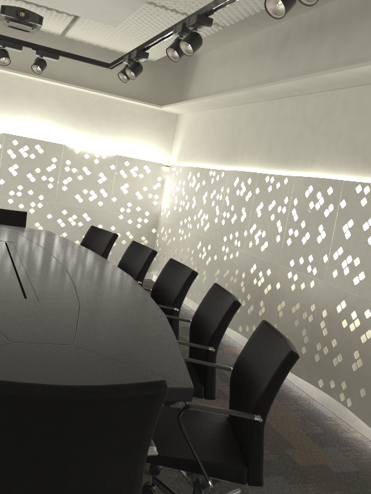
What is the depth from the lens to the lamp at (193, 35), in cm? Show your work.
Opposite edges: (204, 14), (184, 54)
Real size parallel to the image plane: about 23.1 cm
Apparent size = sqrt((204 - 184)^2 + (54 - 14)^2) = 45 px
Focal length: about 570 px
Distance from the camera = focal length * real size / apparent size = 570 * 23.1 / 45 = 292.6 cm
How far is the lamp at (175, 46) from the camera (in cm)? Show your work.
Opposite edges: (184, 23), (171, 61)
Real size parallel to the image plane: about 22.2 cm
Apparent size = sqrt((184 - 171)^2 + (61 - 23)^2) = 40 px
Distance from the camera = focal length * real size / apparent size = 570 * 22.2 / 40 = 316.4 cm
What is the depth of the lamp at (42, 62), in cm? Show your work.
Opposite edges: (45, 51), (38, 74)
Real size parallel to the image plane: about 20.1 cm
Apparent size = sqrt((45 - 38)^2 + (74 - 51)^2) = 24 px
Distance from the camera = focal length * real size / apparent size = 570 * 20.1 / 24 = 477.4 cm
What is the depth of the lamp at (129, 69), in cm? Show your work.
Opposite edges: (136, 60), (123, 82)
Real size parallel to the image plane: about 19.1 cm
Apparent size = sqrt((136 - 123)^2 + (82 - 60)^2) = 26 px
Distance from the camera = focal length * real size / apparent size = 570 * 19.1 / 26 = 418.7 cm
